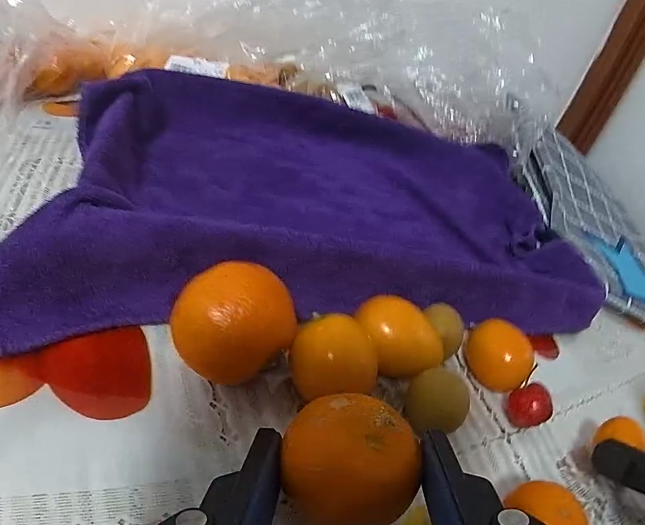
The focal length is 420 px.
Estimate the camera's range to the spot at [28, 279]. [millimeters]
121 mm.

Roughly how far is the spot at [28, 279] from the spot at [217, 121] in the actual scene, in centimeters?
21.4 cm.

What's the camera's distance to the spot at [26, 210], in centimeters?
17.6 cm.

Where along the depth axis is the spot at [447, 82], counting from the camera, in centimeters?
42.8 cm.

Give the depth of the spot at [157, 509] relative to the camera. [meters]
0.100 m.

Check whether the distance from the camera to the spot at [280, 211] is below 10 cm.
No.

